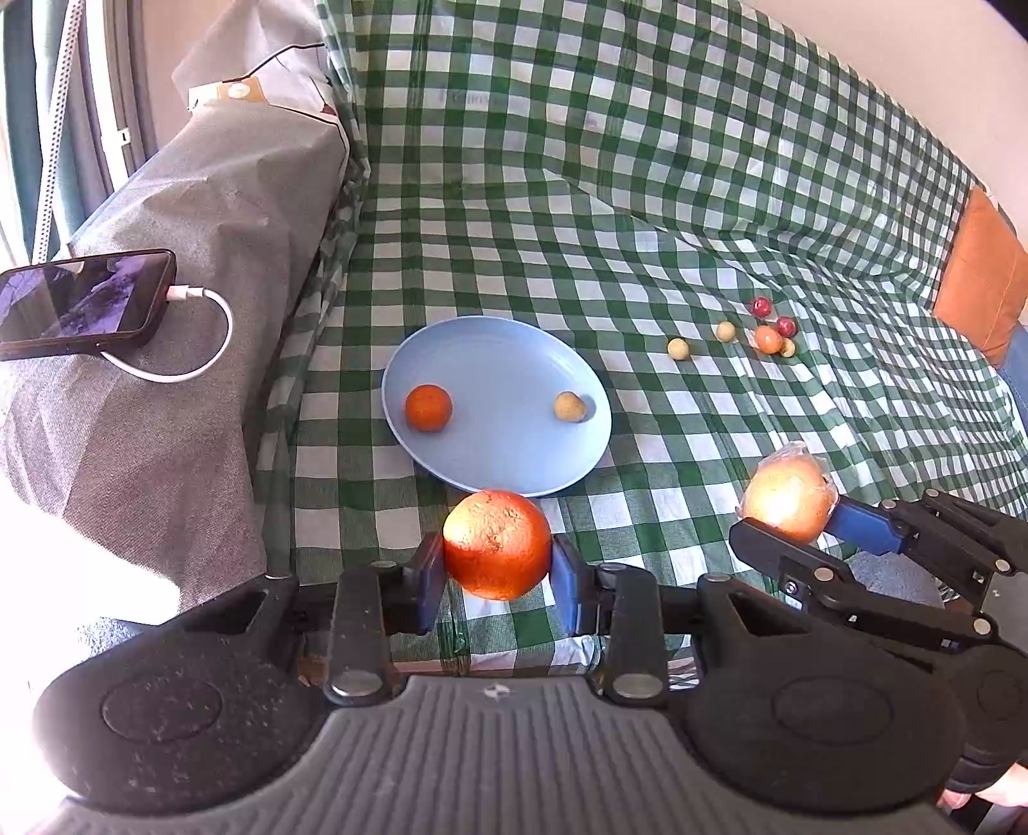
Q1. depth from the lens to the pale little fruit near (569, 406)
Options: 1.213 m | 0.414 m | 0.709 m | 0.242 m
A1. 0.414 m

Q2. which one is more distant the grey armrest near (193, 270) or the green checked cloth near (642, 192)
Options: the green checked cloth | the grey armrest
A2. the green checked cloth

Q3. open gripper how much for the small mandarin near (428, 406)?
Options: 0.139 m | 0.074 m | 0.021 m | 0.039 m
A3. 0.039 m

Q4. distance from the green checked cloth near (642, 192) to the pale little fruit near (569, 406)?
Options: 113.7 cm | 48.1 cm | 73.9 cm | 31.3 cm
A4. 48.1 cm

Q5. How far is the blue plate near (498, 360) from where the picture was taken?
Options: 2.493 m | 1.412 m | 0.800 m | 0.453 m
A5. 0.453 m

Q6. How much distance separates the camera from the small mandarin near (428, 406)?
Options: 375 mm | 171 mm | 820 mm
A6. 375 mm

